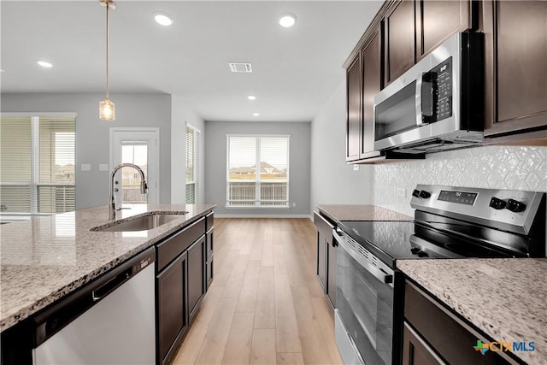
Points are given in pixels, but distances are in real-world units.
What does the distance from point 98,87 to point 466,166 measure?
17.6ft

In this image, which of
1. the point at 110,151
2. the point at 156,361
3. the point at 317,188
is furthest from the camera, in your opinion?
the point at 317,188

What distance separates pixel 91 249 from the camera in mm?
1154

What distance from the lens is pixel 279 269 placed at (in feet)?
11.3

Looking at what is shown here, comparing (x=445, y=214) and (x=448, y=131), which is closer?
(x=448, y=131)

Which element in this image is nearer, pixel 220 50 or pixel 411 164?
pixel 411 164

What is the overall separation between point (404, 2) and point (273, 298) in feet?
8.36

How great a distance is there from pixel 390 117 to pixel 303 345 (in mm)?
1675

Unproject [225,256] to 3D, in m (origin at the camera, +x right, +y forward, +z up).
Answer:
(-0.71, 3.97, -1.09)

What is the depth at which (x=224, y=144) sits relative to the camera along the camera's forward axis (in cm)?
746

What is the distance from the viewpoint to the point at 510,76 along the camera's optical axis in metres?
0.91

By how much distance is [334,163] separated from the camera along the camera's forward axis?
4758 millimetres

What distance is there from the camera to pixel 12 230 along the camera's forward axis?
148 centimetres

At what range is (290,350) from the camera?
1.89m

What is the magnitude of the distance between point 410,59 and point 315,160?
5159 millimetres

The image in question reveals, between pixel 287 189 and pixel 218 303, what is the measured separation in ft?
16.8

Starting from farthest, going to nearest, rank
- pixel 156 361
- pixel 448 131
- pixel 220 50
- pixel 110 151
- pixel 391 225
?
pixel 110 151
pixel 220 50
pixel 391 225
pixel 156 361
pixel 448 131

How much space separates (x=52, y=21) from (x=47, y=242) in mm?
2565

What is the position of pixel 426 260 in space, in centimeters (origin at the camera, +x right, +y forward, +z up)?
(58, 103, -30)

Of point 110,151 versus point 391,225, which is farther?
point 110,151

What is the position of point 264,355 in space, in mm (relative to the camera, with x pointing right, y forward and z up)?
(-61, 1831, -1169)

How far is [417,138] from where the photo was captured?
1.35 meters

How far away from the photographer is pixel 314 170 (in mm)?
6762
